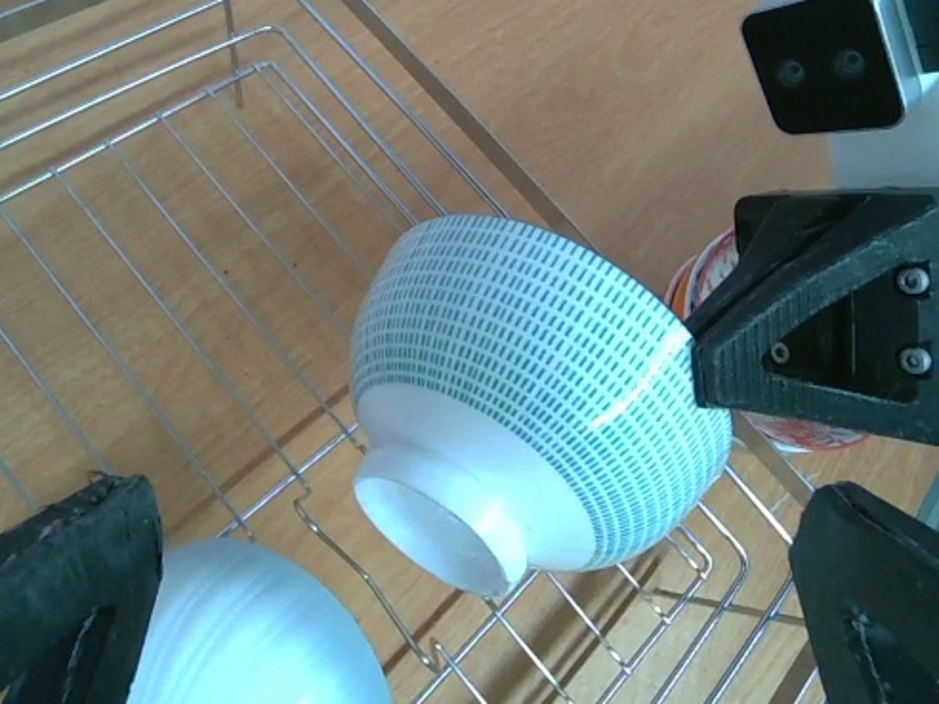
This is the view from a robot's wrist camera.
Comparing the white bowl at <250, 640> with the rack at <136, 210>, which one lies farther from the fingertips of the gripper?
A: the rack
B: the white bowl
A: the rack
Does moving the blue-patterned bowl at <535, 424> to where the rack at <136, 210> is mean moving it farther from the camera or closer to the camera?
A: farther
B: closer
A: farther
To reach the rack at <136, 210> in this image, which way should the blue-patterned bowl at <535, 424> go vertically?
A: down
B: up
B: up
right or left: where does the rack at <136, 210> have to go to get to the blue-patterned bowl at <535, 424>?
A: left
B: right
B: right
